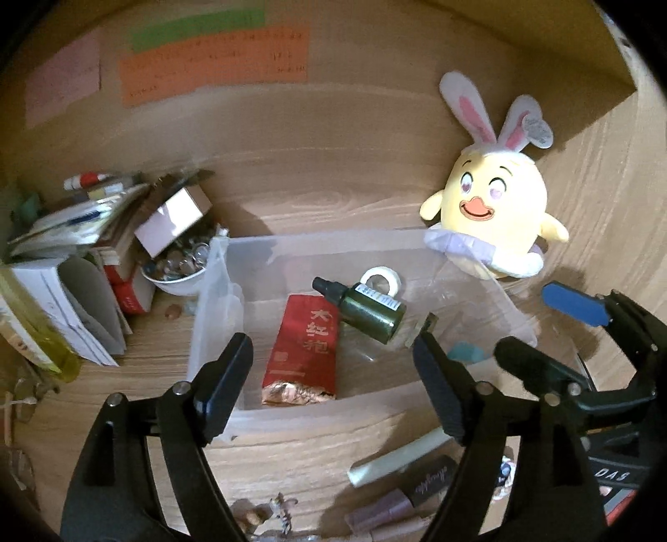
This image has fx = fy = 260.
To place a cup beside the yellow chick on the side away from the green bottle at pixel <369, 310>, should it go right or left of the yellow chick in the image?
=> Right
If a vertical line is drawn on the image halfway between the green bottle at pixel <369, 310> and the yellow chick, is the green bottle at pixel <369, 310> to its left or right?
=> Left
